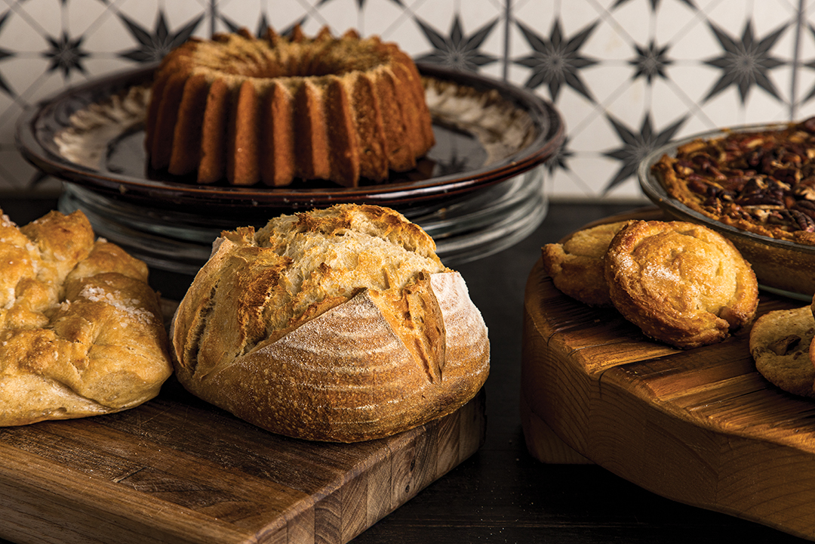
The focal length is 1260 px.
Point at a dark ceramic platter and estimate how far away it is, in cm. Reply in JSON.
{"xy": [175, 192], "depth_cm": 88.7}
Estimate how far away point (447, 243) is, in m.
0.919
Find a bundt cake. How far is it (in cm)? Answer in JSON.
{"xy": [287, 110], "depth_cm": 99.0}
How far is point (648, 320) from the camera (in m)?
0.813
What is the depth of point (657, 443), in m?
0.774
